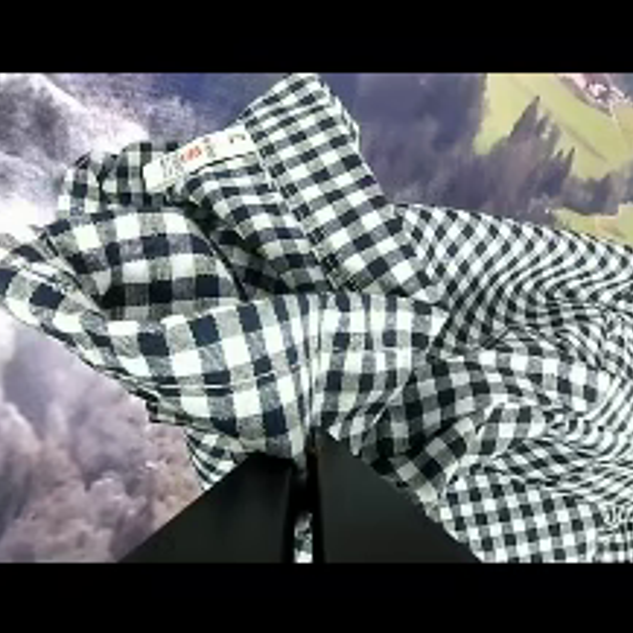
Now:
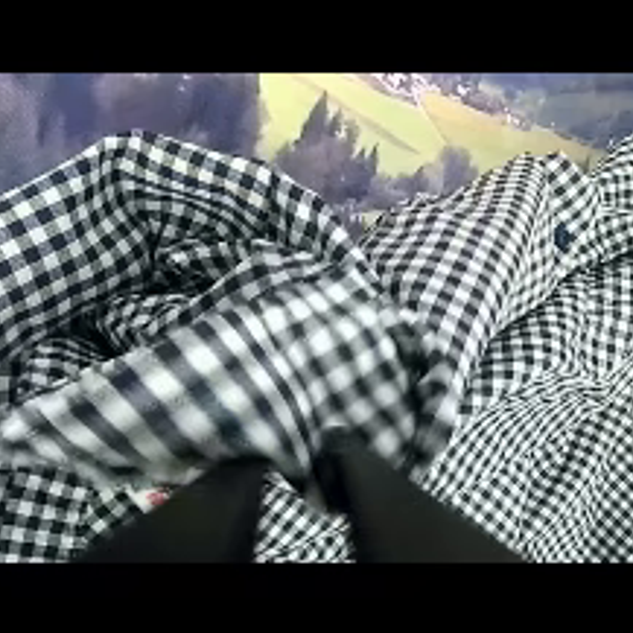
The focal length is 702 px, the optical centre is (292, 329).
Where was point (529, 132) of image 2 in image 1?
out of view
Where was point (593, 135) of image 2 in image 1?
out of view
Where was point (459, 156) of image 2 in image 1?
out of view
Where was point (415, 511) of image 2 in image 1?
on the gripper
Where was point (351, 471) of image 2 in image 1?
on the gripper
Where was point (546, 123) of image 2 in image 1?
out of view
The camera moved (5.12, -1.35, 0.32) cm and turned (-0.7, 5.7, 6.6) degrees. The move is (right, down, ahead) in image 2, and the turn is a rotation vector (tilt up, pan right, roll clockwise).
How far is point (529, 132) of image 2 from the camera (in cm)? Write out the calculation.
Same point in image 1: out of view, so can't triangulate
Depth by eye ≈ 47.9 cm
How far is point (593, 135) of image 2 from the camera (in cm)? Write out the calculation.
Same point in image 1: out of view, so can't triangulate
Depth by eye ≈ 51.7 cm
